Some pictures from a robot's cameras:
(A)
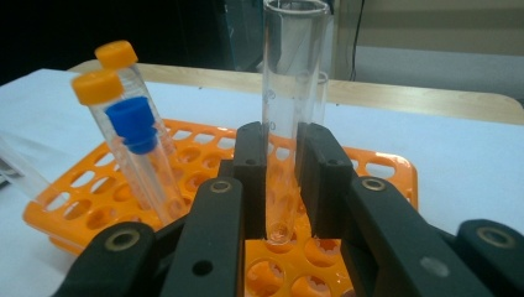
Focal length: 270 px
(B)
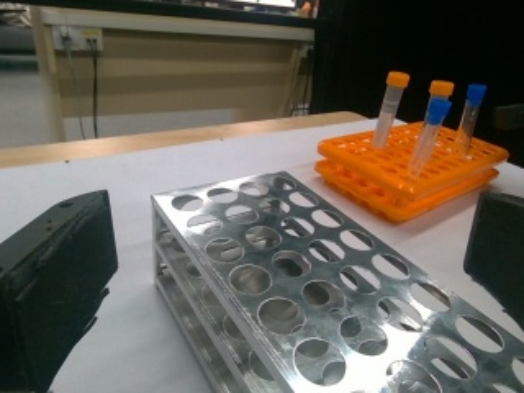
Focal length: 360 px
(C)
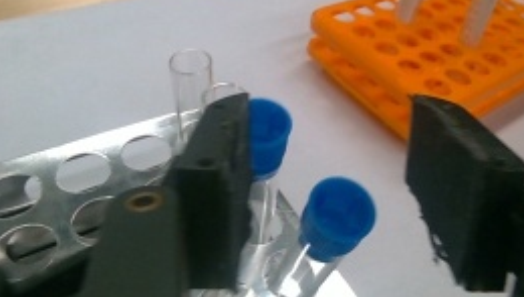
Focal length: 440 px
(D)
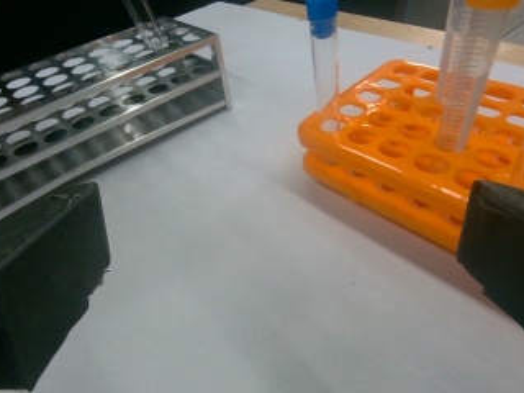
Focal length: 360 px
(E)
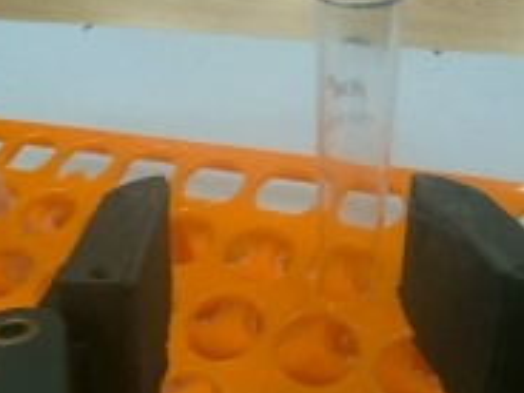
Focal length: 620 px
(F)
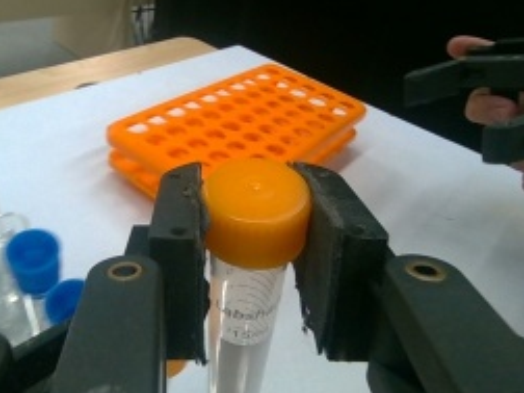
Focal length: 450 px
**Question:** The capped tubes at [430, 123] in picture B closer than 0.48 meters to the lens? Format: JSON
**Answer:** {"estimate": true}

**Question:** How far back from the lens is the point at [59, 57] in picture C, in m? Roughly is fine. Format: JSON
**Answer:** {"estimate_m": 0.32}

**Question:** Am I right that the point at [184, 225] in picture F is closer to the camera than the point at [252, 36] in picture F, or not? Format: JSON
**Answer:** {"estimate": true}

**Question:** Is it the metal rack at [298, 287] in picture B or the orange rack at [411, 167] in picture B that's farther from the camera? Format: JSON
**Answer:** {"estimate": "orange rack"}

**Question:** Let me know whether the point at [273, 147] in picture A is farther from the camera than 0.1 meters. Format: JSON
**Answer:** {"estimate": false}

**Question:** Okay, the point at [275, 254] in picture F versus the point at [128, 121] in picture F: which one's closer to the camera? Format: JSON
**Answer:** {"estimate": "point at [275, 254] in picture F"}

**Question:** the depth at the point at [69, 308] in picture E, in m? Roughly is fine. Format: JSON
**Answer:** {"estimate_m": 0.07}

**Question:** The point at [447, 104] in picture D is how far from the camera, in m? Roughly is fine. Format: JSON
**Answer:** {"estimate_m": 0.19}

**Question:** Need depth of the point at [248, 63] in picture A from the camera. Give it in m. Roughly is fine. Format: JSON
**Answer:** {"estimate_m": 1.80}

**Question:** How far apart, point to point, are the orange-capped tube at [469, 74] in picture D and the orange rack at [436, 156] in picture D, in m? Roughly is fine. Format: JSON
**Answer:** {"estimate_m": 0.05}

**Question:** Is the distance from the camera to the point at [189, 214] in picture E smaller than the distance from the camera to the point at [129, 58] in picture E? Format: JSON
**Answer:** {"estimate": true}

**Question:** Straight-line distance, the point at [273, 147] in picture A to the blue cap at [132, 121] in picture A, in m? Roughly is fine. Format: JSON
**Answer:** {"estimate_m": 0.06}

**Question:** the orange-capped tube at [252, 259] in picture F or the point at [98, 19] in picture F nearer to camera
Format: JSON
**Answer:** {"estimate": "orange-capped tube at [252, 259] in picture F"}

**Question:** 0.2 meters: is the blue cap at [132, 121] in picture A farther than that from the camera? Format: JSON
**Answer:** {"estimate": false}

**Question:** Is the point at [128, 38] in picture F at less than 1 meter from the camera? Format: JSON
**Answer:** {"estimate": false}

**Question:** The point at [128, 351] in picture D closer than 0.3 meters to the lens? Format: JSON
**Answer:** {"estimate": true}

